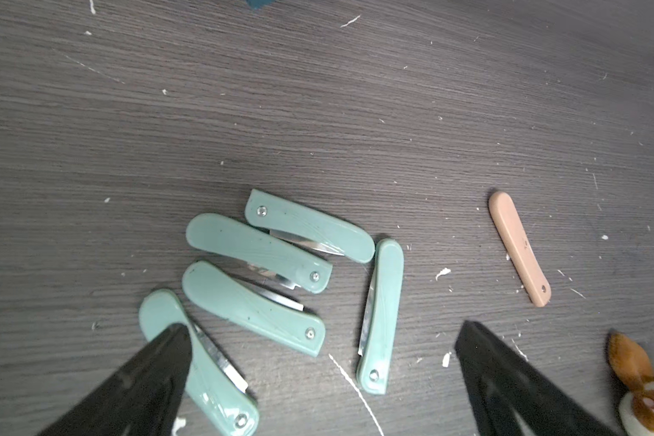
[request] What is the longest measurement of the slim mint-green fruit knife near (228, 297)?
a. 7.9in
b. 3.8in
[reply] b
